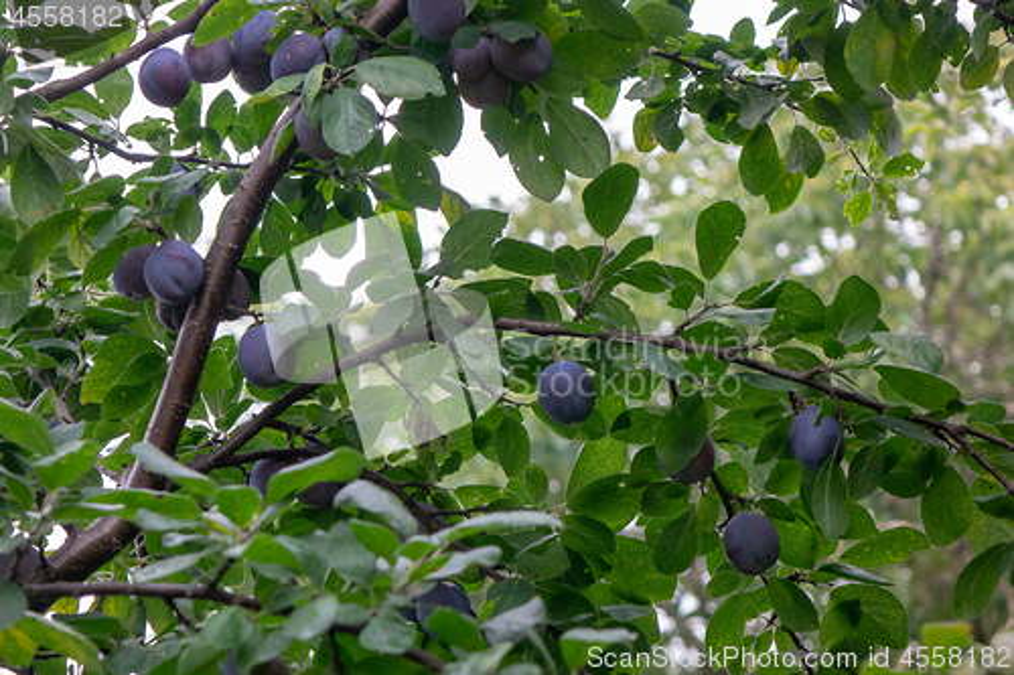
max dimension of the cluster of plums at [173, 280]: 105 mm
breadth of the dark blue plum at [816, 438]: 39 mm
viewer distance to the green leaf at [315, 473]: 645 mm
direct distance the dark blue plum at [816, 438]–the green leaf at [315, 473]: 389 mm
